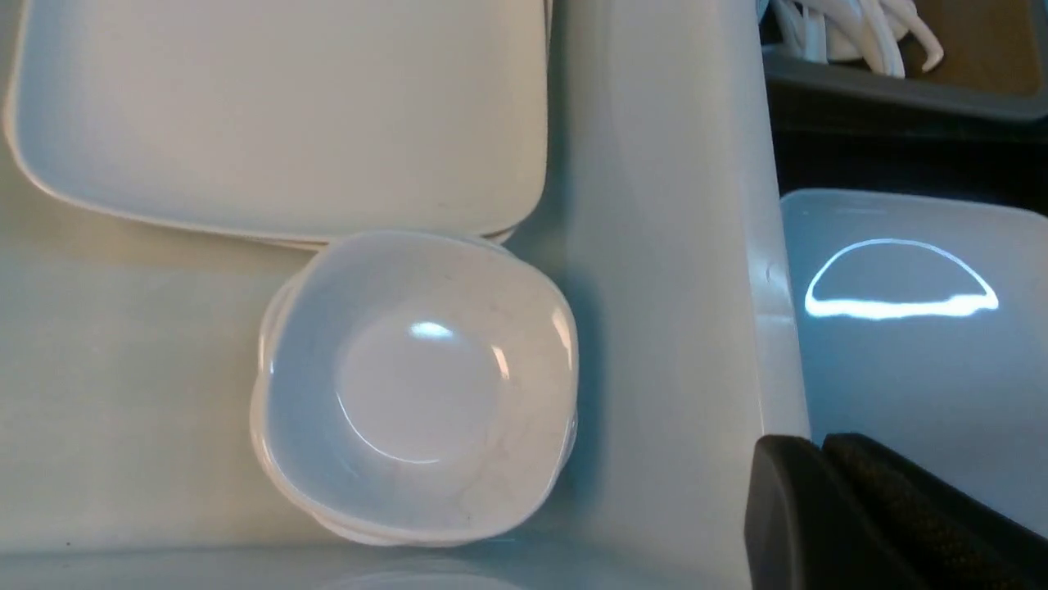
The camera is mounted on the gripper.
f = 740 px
Determine whether the small white dish seen at (413, 400) is narrower than 210 mm.
Answer: yes
camera to the small white dish seen at (413, 400) distance pls
Answer: Somewhere near 316 mm.
